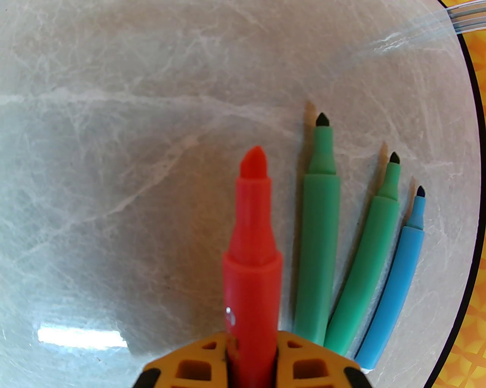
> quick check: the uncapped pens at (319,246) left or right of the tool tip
Easy: right.
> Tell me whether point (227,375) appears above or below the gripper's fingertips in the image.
In the image, point (227,375) is below the gripper's fingertips.
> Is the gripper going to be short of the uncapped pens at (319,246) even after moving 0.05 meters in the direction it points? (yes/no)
No.
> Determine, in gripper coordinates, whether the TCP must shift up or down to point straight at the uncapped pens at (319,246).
Move the gripper up.
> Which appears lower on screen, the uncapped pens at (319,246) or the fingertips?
The fingertips are lower in the photo.
